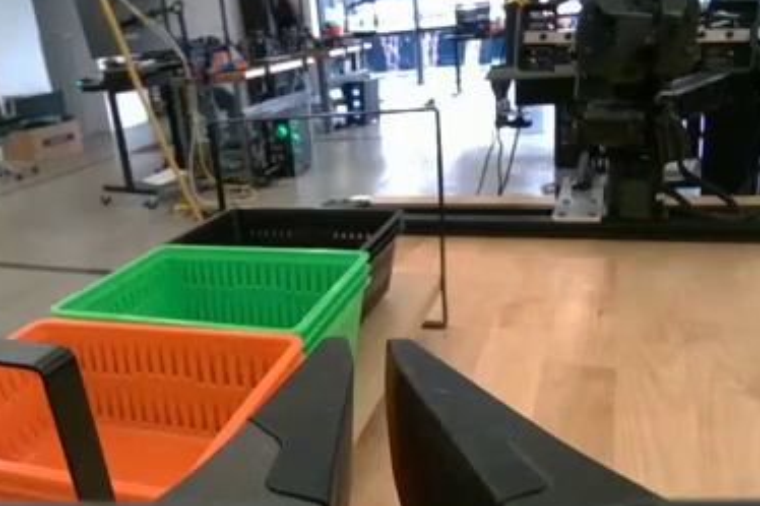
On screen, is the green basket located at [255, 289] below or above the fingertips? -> Above
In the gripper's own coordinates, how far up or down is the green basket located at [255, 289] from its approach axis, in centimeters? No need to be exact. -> 11 centimeters down
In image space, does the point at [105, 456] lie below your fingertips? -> Yes
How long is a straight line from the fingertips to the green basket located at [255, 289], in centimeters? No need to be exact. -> 33 centimeters
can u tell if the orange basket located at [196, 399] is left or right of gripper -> Left
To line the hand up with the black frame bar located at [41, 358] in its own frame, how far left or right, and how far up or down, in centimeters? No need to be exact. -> 8 centimeters left, 2 centimeters down
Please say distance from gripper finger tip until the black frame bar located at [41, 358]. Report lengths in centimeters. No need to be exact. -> 9 centimeters
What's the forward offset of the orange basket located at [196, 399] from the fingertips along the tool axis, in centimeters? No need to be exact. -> 20 centimeters
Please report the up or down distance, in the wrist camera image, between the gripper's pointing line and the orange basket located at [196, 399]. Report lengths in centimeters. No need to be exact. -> 13 centimeters down
